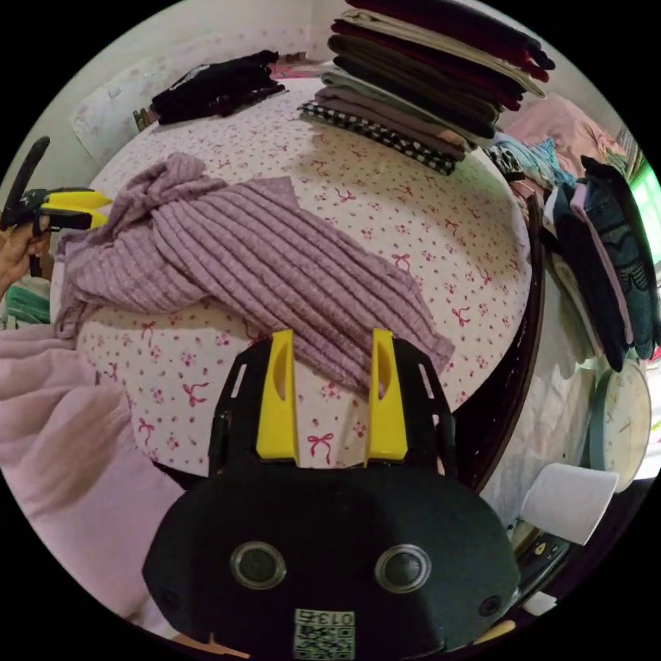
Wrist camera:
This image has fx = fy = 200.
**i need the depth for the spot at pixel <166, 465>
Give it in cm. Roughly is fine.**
15

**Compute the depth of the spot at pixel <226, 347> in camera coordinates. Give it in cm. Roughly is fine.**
19

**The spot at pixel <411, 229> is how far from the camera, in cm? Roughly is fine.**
24

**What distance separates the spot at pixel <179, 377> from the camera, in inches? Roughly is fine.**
7

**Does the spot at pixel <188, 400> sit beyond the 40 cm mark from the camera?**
no

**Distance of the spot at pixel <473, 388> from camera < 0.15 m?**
no

